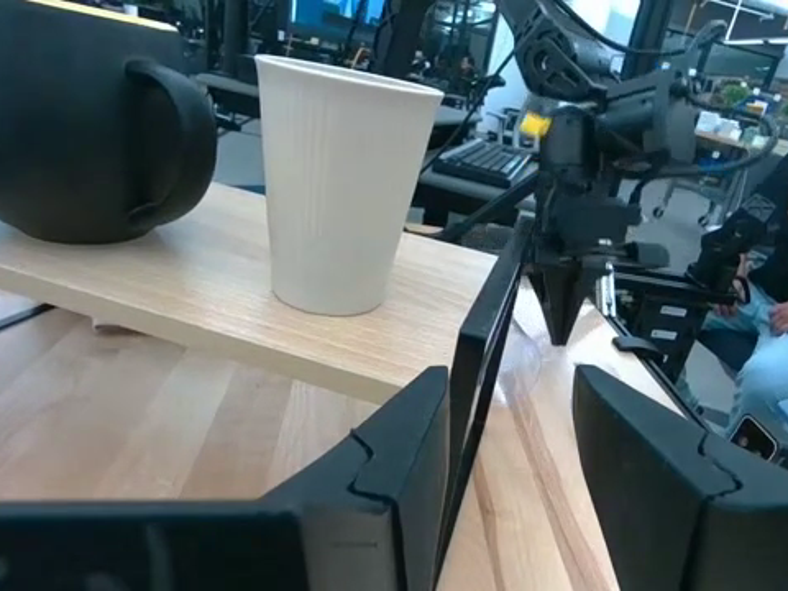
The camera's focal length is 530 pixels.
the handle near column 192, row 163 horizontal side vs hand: Left
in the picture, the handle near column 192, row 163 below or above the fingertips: Above
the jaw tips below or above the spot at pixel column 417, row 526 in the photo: Above
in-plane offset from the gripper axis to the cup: Left: 58 millimeters; up: 52 millimeters
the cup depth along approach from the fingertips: 127 millimeters
